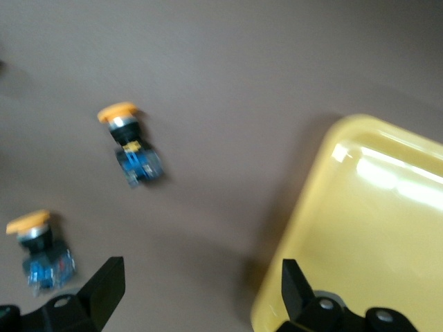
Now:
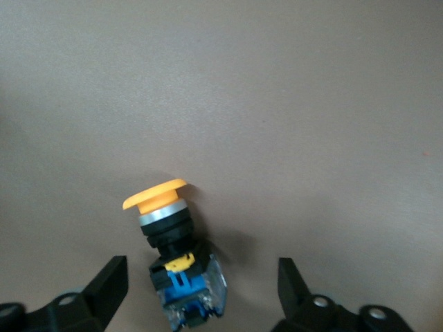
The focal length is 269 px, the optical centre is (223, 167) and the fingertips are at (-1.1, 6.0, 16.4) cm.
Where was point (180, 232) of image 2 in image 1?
[132, 134]
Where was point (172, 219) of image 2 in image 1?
[128, 127]
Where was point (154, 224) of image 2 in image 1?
[117, 130]
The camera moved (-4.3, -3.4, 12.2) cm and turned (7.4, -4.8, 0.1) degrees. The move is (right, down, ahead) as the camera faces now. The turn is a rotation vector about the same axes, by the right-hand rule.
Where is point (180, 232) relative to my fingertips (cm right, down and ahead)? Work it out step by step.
Same point in image 1: (132, 134)
Lens distortion: small
Corrected for the turn = (132, 134) rotated by (-7.4, 4.8, -0.1) degrees = (157, 169)
Disparity in y = 169 - 232 = -63 px
Pixels from centre = 169 - 167 = 2 px
Depth = (focal length × move down - pixels from centre × move ahead) / disparity = (269 × (-3.4) - 2 × 12.2) / (-63) = (-914.6 - 24.4) / (-63) = -939 / (-63) = 14.9 cm
Right of the camera = (x - centre x) × depth / focal length = (180 - 223) × 14.9 / 269 = -2.4 cm
Down from the camera = (y - centre y) × depth / focal length = (232 - 167) × 14.9 / 269 = 3.6 cm
From the fingertips = (right, down, depth) - fingertips = (-2.4, 3.6, 14.9) - (-1.1, 6.0, 16.4) = (-1.3, -2.4, -1.5) cm
Between the fingers? no
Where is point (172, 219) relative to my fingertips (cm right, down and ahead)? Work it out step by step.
Same point in image 1: (128, 127)
Lens distortion: small
Corrected for the turn = (128, 127) rotated by (-7.4, 4.8, -0.1) degrees = (154, 163)
Disparity in y = 163 - 219 = -56 px
Pixels from centre = 163 - 167 = -4 px
Depth = (focal length × move down - pixels from centre × move ahead) / disparity = (269 × (-3.4) - (-4) × 12.2) / (-56) = (-914.6 - (-48.8)) / (-56) = -865.8 / (-56) = 15.5 cm
Right of the camera = (x - centre x) × depth / focal length = (172 - 223) × 15.5 / 269 = -2.9 cm
Down from the camera = (y - centre y) × depth / focal length = (219 - 167) × 15.5 / 269 = 3.0 cm
From the fingertips = (right, down, depth) - fingertips = (-2.9, 3.0, 15.5) - (-1.1, 6.0, 16.4) = (-1.8, -3.0, -0.9) cm
Between the fingers? no
